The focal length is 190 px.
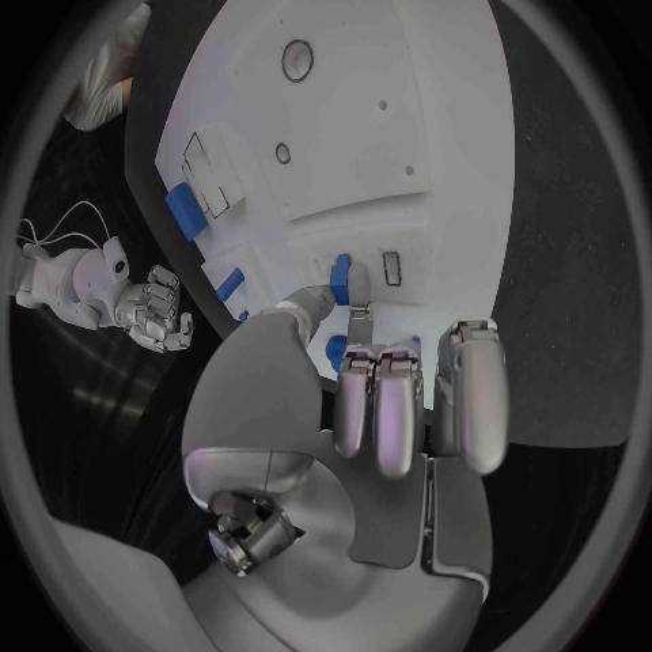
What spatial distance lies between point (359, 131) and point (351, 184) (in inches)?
1.04

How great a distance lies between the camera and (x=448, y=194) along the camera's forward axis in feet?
0.27

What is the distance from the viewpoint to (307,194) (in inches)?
4.54

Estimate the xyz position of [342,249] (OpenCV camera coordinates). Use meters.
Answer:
(0.011, -0.047, 0.132)

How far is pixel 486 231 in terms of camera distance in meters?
0.08

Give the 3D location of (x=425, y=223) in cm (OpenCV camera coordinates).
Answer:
(5.8, -5.0, 9.5)

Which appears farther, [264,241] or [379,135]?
[264,241]

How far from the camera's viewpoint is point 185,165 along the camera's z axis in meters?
0.13

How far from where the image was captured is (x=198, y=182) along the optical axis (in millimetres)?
140

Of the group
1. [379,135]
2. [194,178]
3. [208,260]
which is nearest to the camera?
[379,135]

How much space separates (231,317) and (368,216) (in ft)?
1.08

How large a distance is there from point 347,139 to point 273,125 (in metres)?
0.05

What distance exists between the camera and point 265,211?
148 millimetres

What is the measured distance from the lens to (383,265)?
124 mm

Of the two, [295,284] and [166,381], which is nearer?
[295,284]

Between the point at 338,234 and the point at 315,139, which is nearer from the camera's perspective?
the point at 315,139

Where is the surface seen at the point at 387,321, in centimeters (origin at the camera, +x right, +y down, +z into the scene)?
(5.4, -0.5, 16.4)

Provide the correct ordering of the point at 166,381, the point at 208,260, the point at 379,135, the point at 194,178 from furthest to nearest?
the point at 166,381
the point at 208,260
the point at 194,178
the point at 379,135

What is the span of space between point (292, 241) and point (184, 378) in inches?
37.47

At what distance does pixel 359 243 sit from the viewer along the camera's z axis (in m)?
0.12

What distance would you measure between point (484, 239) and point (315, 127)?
11.4 centimetres

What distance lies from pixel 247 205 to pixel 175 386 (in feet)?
3.11

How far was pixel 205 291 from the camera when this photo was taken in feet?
1.10
